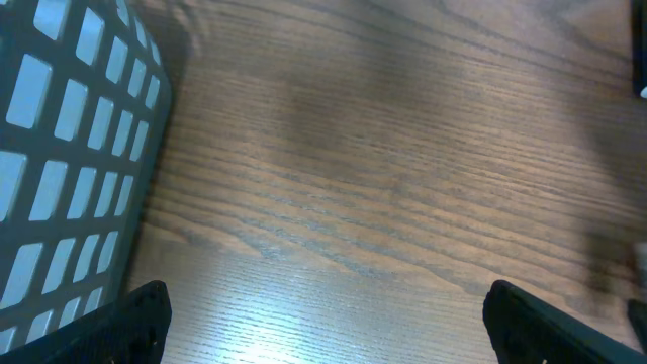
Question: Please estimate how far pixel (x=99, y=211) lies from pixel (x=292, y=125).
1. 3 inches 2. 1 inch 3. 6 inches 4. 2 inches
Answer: 3

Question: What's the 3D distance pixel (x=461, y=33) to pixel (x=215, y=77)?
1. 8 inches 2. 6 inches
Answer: 1

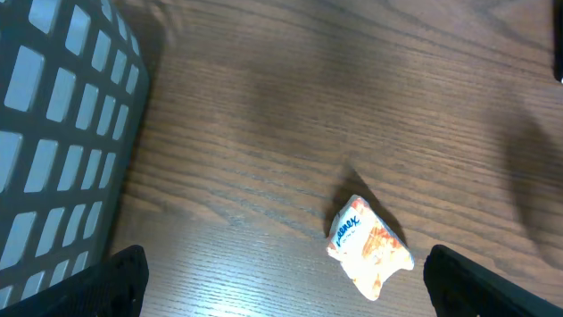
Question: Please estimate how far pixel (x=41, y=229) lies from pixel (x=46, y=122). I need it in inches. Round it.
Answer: 2 inches.

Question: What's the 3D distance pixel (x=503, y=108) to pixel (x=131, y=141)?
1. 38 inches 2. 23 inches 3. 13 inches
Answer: 3

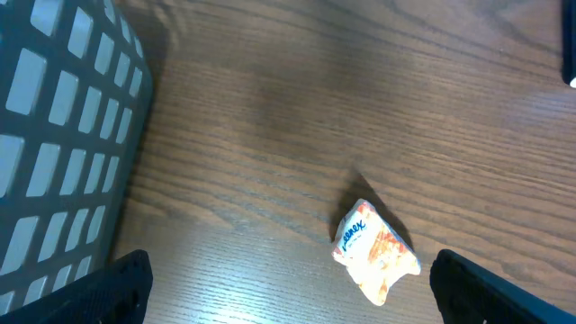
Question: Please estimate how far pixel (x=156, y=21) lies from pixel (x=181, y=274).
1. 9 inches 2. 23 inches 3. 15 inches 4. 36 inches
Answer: 1

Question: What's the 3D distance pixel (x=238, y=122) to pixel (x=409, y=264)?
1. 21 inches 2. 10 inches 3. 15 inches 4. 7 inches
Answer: 4

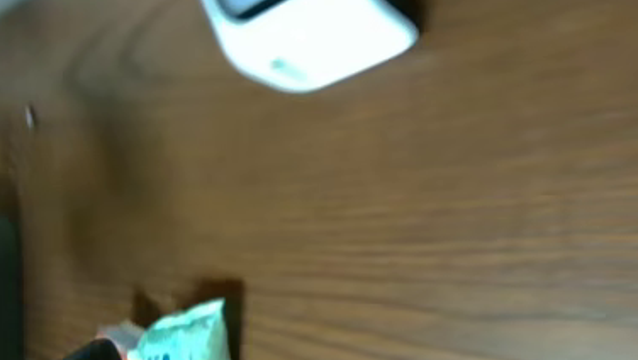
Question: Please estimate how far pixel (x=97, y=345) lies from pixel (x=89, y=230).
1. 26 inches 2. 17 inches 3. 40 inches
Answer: 2

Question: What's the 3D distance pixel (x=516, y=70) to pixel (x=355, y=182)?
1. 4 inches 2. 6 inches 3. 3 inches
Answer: 1

